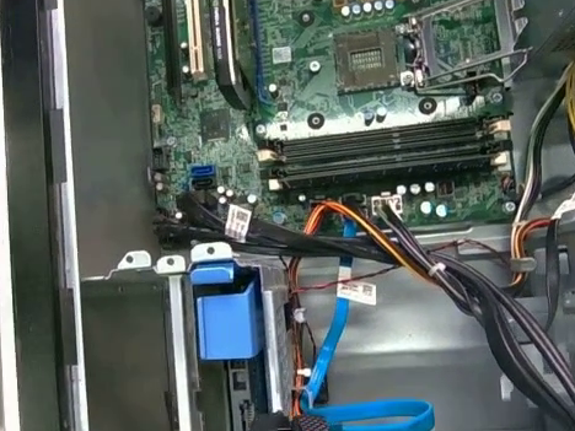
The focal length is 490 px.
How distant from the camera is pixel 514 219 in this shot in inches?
12.77

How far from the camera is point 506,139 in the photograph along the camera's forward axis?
31.6 cm

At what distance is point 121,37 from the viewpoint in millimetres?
318

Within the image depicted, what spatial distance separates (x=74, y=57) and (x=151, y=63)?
13.9 centimetres

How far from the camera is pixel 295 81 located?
0.355 metres

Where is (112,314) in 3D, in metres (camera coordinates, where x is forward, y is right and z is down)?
(0.269, -0.100, 0.057)

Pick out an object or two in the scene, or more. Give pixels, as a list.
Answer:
- blue cable [375, 420]

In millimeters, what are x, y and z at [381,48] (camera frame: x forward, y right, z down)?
(348, 64, -114)

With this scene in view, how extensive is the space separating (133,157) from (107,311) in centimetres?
10.7

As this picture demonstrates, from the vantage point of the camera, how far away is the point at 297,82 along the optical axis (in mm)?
354

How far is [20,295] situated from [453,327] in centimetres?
27.3

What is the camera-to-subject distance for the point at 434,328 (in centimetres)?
34.0

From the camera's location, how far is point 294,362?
26.8 cm

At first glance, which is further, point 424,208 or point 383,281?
point 383,281

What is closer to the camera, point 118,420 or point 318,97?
point 118,420

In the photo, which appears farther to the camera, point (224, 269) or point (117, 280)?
point (117, 280)

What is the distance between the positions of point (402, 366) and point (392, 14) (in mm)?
245

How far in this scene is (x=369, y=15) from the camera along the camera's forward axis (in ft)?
1.158
